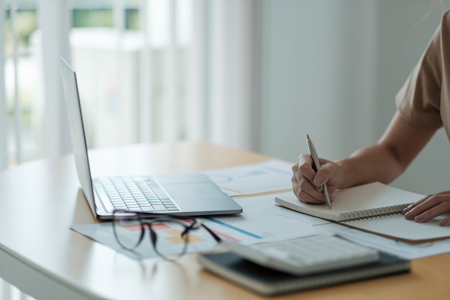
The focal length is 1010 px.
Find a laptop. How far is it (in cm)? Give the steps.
Position in the image: (138, 185)
Opposite edges: (70, 134), (237, 213)
Apparent size = √((237 − 70)² + (213 − 134)²) = 185 px
Physical size ≈ 24.5 cm
Distance from the camera = focal length × physical size / apparent size = 1010 × 24.5 / 185 = 133.8 cm
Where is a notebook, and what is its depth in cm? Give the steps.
Position in the image: (293, 282)
Opposite edges: (198, 262), (408, 270)
Apparent size = √((408 − 198)² + (270 − 262)²) = 210 px
Physical size ≈ 21.7 cm
Distance from the camera = focal length × physical size / apparent size = 1010 × 21.7 / 210 = 104.4 cm
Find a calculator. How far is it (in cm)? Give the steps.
Position in the image: (305, 253)
Opposite edges: (221, 243), (377, 255)
Apparent size = √((377 − 221)² + (255 − 243)²) = 156 px
Physical size ≈ 16.4 cm
Distance from the camera = focal length × physical size / apparent size = 1010 × 16.4 / 156 = 106.2 cm
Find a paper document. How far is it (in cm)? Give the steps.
Position in the image: (253, 178)
Opposite edges: (203, 173), (291, 175)
Apparent size = √((291 − 203)² + (175 − 173)²) = 88 px
Physical size ≈ 13.3 cm
Distance from the camera = focal length × physical size / apparent size = 1010 × 13.3 / 88 = 152.6 cm
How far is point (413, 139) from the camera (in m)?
1.590
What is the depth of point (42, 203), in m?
1.357
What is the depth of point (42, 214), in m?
1.297
